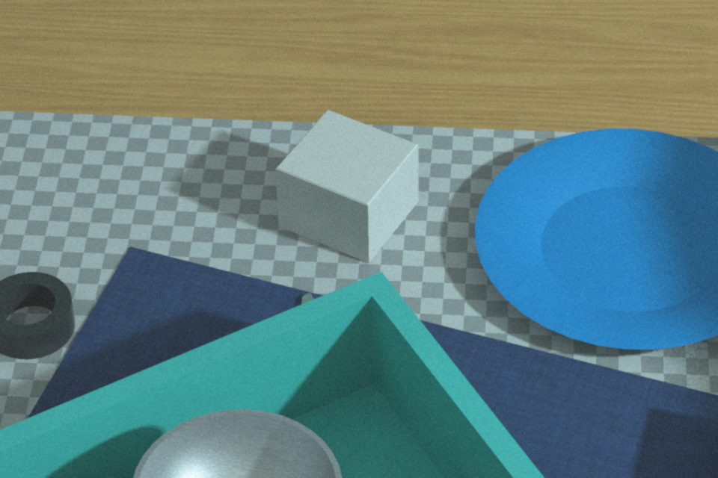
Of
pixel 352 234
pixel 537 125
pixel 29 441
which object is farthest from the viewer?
pixel 537 125

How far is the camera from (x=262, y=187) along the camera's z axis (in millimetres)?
1378

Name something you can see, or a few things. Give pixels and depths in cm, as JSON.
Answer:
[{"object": "box", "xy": [348, 185], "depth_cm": 130.8}]

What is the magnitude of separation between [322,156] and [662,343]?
22.7 centimetres

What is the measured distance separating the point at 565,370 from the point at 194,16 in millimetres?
1261

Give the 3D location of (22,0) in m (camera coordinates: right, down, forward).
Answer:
(-0.369, -0.262, 2.477)

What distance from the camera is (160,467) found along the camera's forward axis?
3.746 feet

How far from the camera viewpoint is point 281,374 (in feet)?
3.980

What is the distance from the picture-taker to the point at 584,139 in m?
1.382

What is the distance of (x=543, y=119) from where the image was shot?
7.642 ft

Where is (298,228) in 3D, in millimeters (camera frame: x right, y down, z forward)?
(-36, -6, 1345)

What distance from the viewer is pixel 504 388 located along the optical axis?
4.137ft

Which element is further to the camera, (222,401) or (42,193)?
(42,193)

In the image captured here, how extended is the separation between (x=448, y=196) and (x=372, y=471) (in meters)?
0.221

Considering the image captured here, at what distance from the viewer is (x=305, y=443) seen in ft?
3.762

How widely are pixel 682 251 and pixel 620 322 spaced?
75 mm

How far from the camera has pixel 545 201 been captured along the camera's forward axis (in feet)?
4.447

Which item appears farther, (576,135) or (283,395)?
(576,135)
